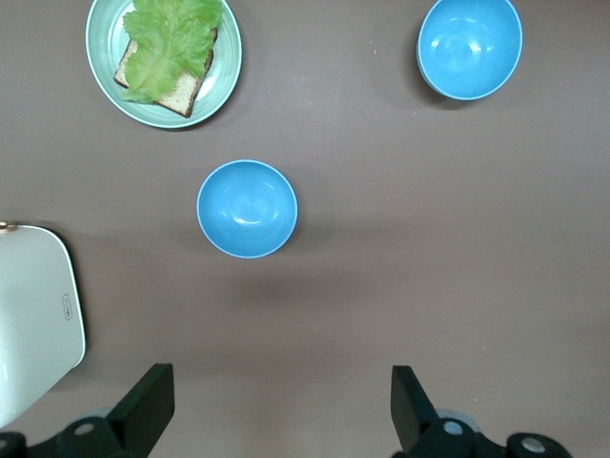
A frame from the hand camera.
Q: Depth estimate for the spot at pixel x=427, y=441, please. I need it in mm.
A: 99 millimetres
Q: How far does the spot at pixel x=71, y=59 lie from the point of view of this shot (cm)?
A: 49.7 centimetres
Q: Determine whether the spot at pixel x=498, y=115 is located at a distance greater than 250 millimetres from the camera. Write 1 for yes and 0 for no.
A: 1
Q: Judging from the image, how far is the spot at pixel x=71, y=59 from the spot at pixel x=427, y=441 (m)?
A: 0.606 metres
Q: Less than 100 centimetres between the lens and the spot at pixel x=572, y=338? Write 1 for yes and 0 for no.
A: 1
